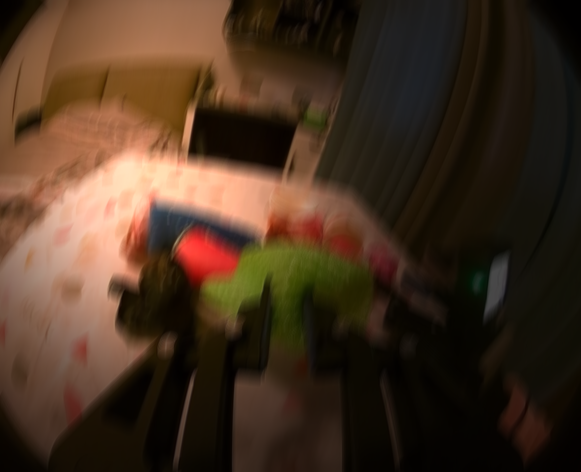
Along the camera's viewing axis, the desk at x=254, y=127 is 57.1 inches out.
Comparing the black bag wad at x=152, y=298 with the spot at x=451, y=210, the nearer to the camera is the black bag wad at x=152, y=298.
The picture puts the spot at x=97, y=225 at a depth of 10.5 inches.
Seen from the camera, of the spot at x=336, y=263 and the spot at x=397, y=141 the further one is the spot at x=397, y=141.
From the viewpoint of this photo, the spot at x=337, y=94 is 69.1 inches away.
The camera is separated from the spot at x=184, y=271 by 6.7 inches.
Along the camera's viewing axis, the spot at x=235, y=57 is 56.0 inches out.
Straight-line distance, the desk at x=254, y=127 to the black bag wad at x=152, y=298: 60.2 inches.
